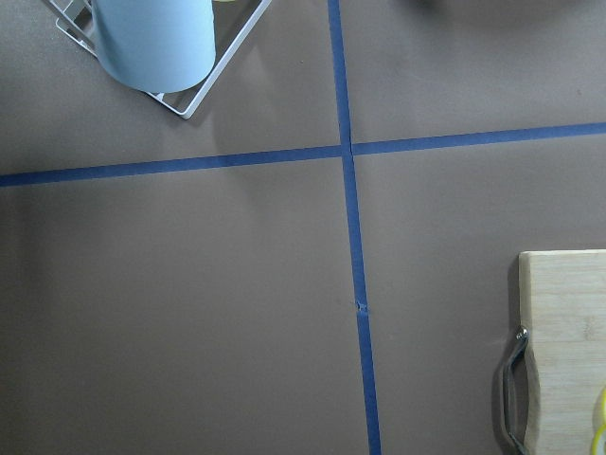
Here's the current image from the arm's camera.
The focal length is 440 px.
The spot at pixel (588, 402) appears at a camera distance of 0.356m.
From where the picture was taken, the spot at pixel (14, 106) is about 0.372m away.
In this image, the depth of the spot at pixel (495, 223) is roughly 0.375m.
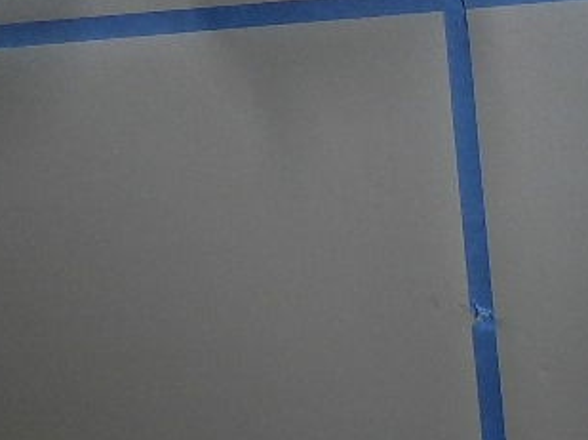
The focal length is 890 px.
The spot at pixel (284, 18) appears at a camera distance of 0.370m.
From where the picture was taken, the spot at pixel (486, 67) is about 0.365m away.
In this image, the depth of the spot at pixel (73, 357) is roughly 0.382m.
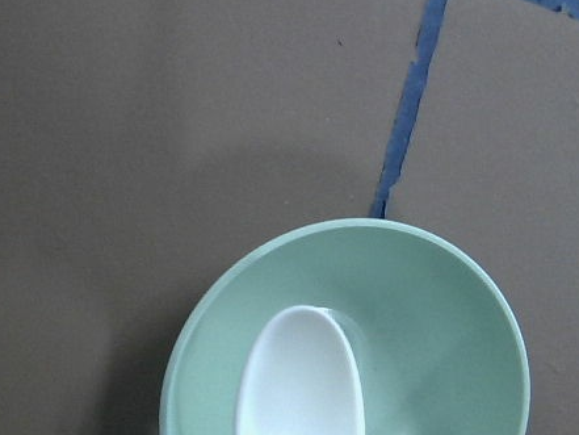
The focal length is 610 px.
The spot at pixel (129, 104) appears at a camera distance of 0.247m.
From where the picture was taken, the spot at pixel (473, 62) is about 0.281m away.
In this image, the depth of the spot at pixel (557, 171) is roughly 0.292m.
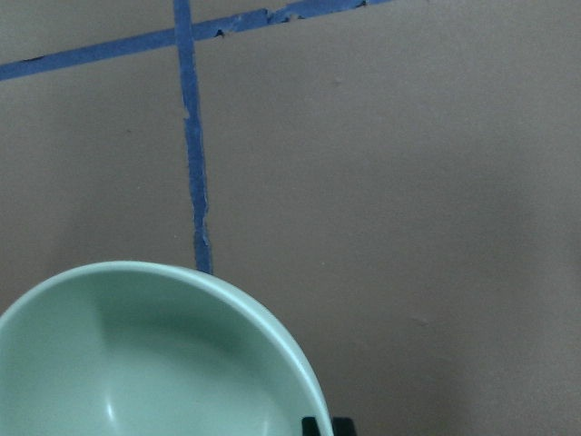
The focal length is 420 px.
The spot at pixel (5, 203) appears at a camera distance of 0.247m.
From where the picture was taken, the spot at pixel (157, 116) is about 0.233m away.
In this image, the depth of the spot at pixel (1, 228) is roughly 0.247m.
